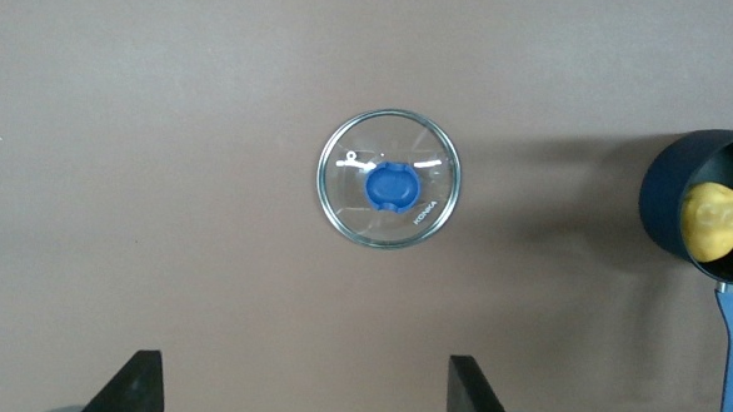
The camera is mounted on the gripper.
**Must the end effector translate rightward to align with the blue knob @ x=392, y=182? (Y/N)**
Y

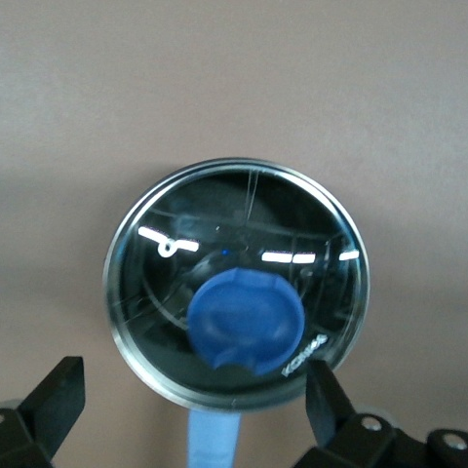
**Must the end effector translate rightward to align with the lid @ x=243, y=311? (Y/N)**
Y

